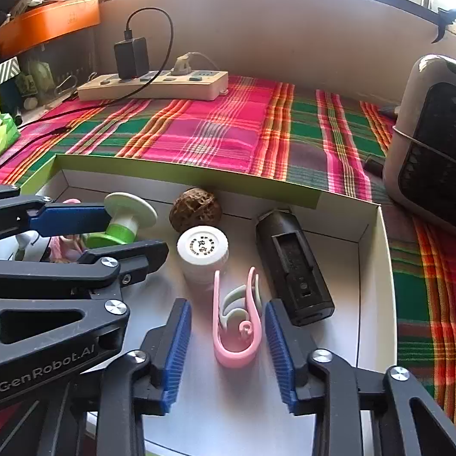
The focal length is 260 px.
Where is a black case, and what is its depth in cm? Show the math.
Position in the image: (294, 268)
Edges: (268, 277), (314, 258)
Size in the image = √((314 − 268)² + (277 − 258)²) = 50 px
Actual size ≈ 2.5 cm
Distance from the camera = focal length × actual size ÷ size in the image = 260 × 2.5 ÷ 50 = 13.0 cm
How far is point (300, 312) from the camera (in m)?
0.11
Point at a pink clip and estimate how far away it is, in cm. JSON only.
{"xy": [236, 326], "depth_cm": 11.4}
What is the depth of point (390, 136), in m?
0.28
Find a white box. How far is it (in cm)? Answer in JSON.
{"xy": [375, 278], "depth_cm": 12.0}
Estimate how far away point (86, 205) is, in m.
0.14
